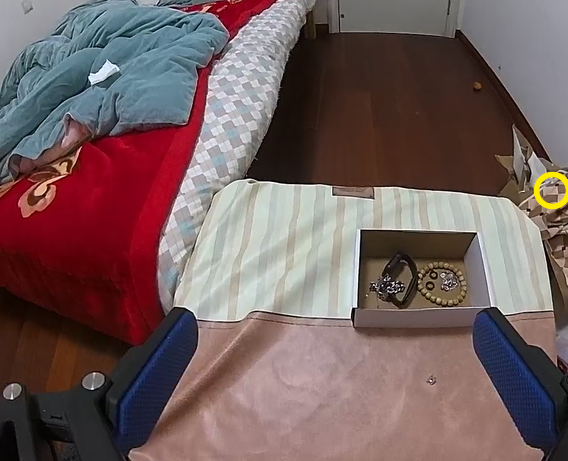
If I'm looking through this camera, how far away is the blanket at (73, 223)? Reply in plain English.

It's about 56.1 cm away.

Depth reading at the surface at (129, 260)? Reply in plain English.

About 51.7 cm.

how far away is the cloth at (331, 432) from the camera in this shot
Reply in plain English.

I'd estimate 36.3 cm.

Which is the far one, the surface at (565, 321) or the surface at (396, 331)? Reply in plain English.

The surface at (565, 321) sits farther back.

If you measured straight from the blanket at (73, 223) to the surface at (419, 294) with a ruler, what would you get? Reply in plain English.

My estimate is 62.3 cm.

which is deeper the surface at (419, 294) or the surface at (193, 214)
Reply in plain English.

The surface at (193, 214).

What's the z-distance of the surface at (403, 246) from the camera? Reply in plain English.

The camera is 46.7 cm from the surface at (403, 246).

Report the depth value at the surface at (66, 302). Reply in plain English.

66.8 cm from the camera.

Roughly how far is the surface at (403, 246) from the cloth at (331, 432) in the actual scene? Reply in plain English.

About 27.9 cm apart.

